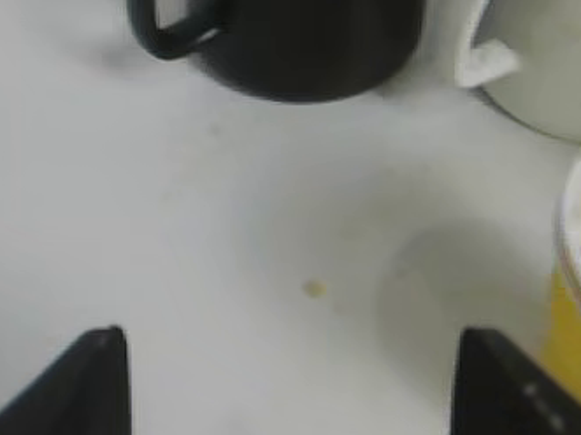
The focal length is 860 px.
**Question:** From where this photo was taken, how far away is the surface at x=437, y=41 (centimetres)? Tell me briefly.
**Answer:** The surface at x=437, y=41 appears at a camera distance of 27.7 cm.

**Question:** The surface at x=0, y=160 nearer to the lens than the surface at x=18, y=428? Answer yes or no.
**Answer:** no

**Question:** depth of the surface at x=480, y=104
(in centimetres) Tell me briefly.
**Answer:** The range from the camera to the surface at x=480, y=104 is 31.7 cm.

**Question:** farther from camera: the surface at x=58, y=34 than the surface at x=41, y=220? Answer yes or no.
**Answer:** yes

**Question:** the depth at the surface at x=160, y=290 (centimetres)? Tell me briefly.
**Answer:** From where the picture was taken, the surface at x=160, y=290 is about 26.1 cm away.

